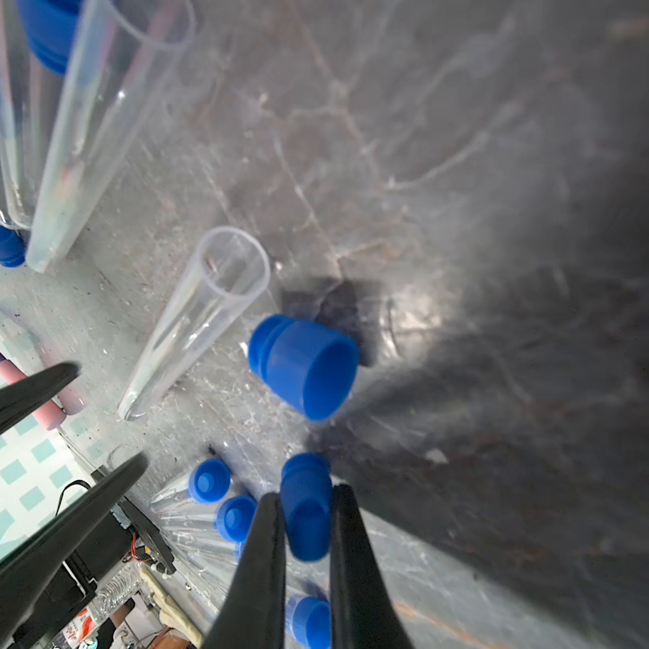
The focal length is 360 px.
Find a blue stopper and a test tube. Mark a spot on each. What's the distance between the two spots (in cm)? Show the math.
Blue stopper: at (305, 492), depth ≈ 8.6 cm
Test tube: at (226, 276), depth ≈ 8.8 cm
Gap in the image plane ≈ 5.2 cm
Depth gap = 8.8 - 8.6 = 0.2 cm
Total distance = sqrt(gap in the image plane^2 + depth gap^2) = sqrt(5.2^2 + 0.2^2) = 5.2 cm
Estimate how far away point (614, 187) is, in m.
0.037
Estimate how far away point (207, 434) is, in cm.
15.2
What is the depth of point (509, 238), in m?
0.046
